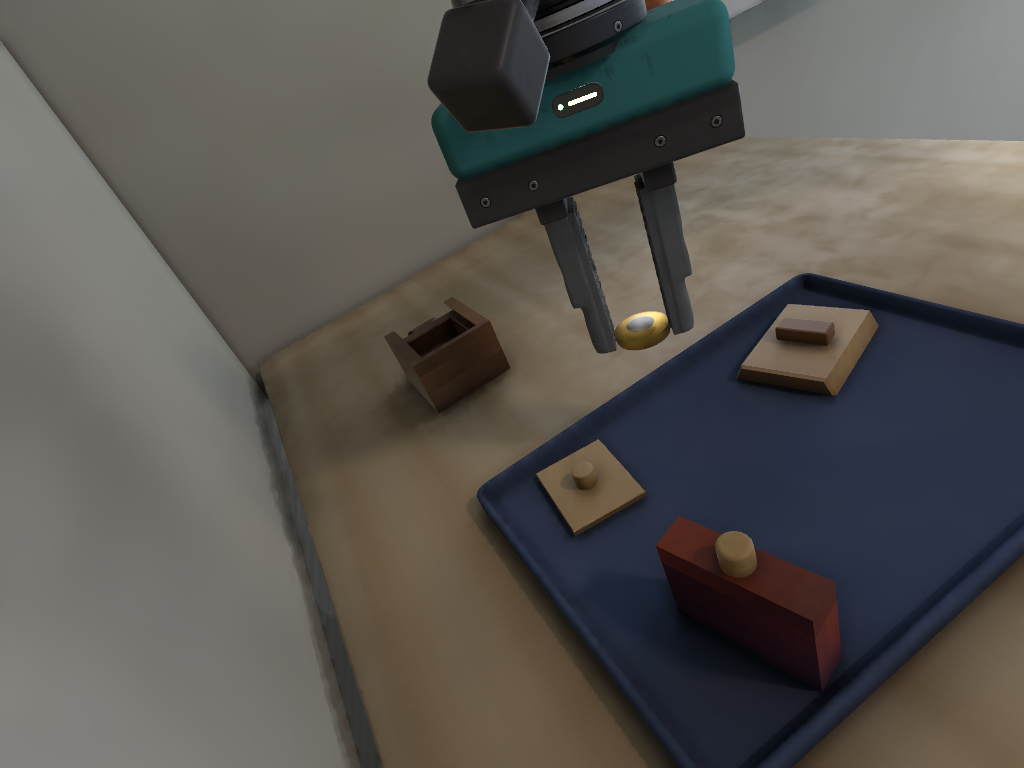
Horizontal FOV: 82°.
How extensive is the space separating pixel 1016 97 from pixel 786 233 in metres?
1.090

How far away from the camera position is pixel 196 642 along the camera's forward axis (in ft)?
0.630

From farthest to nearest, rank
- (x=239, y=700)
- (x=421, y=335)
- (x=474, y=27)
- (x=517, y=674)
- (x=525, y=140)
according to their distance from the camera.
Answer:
(x=421, y=335) → (x=517, y=674) → (x=525, y=140) → (x=239, y=700) → (x=474, y=27)

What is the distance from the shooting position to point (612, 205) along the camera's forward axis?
2.090ft

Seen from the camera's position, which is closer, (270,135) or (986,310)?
(986,310)

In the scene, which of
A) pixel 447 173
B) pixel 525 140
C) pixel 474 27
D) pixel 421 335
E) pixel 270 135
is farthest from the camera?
pixel 447 173

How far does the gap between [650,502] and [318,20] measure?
55.5 cm

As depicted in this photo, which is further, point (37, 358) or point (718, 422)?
point (718, 422)

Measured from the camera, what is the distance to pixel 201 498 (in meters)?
0.276

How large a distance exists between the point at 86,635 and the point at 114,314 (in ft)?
0.762

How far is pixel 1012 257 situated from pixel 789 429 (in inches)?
7.41

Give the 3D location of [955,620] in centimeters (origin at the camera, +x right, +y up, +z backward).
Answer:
(15.5, -8.3, -20.5)

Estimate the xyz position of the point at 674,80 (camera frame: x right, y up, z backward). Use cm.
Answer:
(5.8, 10.8, -20.8)

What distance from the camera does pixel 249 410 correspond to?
0.524 meters

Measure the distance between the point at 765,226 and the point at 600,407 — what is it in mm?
248

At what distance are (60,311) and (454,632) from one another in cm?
22.4

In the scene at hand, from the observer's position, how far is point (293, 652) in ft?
0.882

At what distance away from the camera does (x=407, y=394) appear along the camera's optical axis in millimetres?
468

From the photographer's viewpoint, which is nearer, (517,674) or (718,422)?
(517,674)

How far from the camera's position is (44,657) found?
0.418ft

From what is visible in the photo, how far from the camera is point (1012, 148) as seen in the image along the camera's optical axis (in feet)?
1.440

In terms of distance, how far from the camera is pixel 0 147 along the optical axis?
30.9 cm

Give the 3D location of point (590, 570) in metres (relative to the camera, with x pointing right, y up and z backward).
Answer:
(0.036, -0.086, -0.270)
